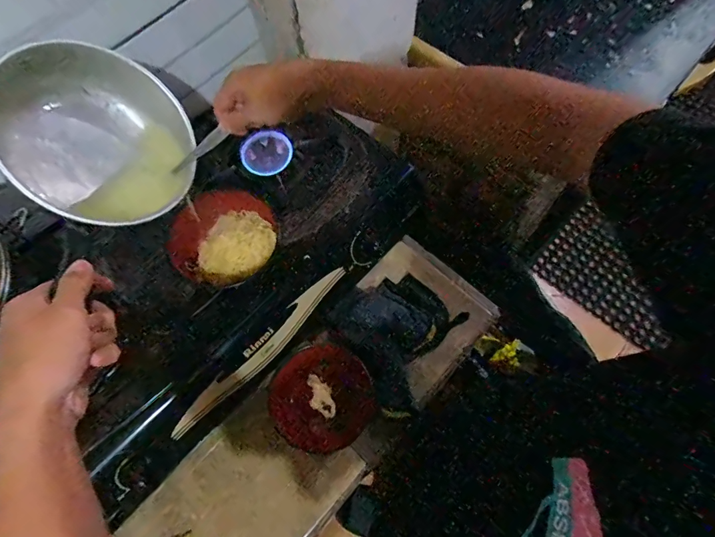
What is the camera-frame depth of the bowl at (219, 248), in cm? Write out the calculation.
Edges: (167, 242), (276, 242)
Actual span parallel to the image plane: about 15.5 cm
Apparent span = 276 - 167 = 109 px
Focal length: about 410 px
Depth = focal length * actual span / apparent span = 410 * 15.5 / 109 = 58.3 cm
